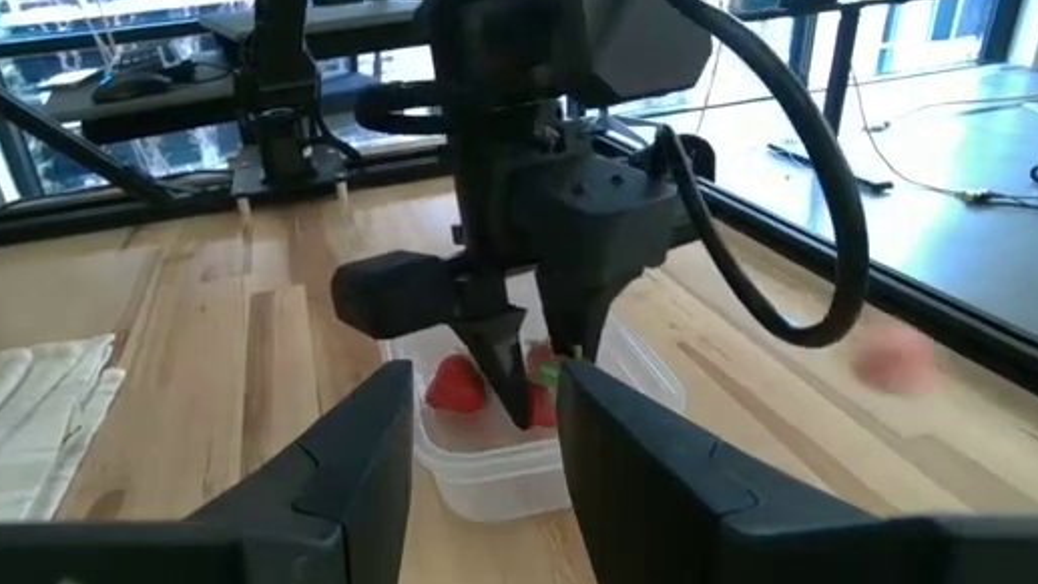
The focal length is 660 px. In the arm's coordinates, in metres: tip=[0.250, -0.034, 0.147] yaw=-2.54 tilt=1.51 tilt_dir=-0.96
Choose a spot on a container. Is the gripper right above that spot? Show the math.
Container: at (480, 476)
Spot straight below the gripper: below the image
Gap right in the image ≈ -0.002 m
Gap up in the image ≈ 0.118 m
Image right, in the arm's axes = (cos(yaw), sin(yaw)) = (cos(-2.54), sin(-2.54)) = (-0.824, -0.566)
Image up, in the arm's axes = (-sin(yaw), cos(yaw)) = (0.566, -0.824)
Move = gap right · image right + gap up · image up = -0.002 · (-0.824, -0.566) + 0.118 · (0.566, -0.824) = (0.068, -0.096) m
New position = tip + move = (0.250, -0.034) + (0.068, -0.096) = (0.318, -0.130) m
Distance to move = √(0.068² + (-0.096)²) = 0.118 m
Lined up (within 0.02 m)? 0.118 ≥ 0.02, so no
